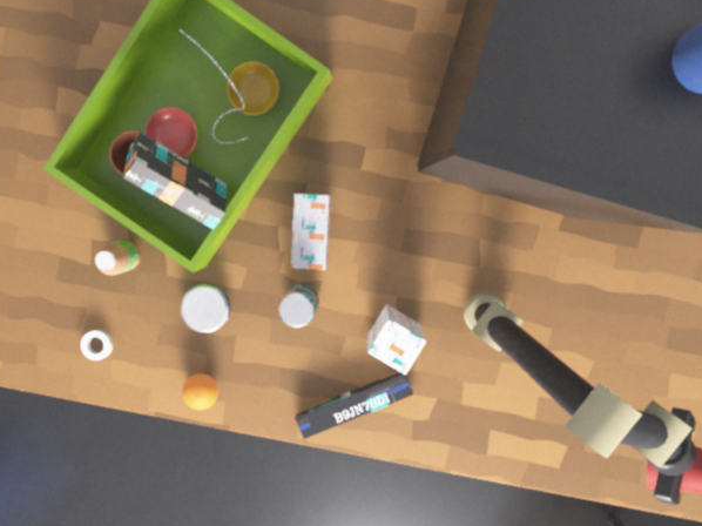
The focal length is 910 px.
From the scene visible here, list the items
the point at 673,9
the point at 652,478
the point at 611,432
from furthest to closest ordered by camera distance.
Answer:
1. the point at 652,478
2. the point at 611,432
3. the point at 673,9

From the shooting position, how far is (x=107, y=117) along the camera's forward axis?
5.239 feet

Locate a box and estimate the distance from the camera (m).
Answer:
(353,404), 1.600 m

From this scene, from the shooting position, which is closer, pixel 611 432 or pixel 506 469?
pixel 611 432

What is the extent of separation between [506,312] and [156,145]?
0.621 meters

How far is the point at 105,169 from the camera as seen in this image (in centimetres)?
161.4

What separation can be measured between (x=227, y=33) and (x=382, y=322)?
571 mm

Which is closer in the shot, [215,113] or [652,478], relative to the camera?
[652,478]

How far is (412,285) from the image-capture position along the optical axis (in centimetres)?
162.2

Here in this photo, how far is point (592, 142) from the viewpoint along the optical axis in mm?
911

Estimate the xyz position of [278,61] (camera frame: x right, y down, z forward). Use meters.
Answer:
(-0.126, -0.350, 1.594)

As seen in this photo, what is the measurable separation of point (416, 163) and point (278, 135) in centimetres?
26.2

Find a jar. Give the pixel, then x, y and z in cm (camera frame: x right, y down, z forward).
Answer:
(298,305), at (-8.6, 7.0, 148.9)

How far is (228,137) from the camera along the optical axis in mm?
1606

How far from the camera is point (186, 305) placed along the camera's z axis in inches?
62.89

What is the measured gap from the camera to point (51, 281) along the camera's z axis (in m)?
1.634

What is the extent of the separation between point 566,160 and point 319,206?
0.674 metres

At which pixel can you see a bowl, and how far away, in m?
[173,130], 1.603 m

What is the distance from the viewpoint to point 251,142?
160.6 cm

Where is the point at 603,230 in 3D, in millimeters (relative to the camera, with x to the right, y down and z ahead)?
(443, -56, 1608)
